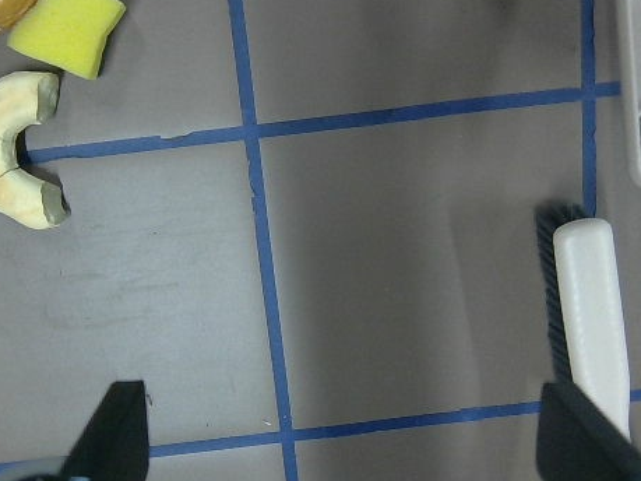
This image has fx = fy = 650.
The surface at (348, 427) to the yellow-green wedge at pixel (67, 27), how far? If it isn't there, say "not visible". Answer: They're about 352 mm apart.
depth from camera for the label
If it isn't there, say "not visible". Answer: not visible
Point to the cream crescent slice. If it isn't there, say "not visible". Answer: (4, 153)
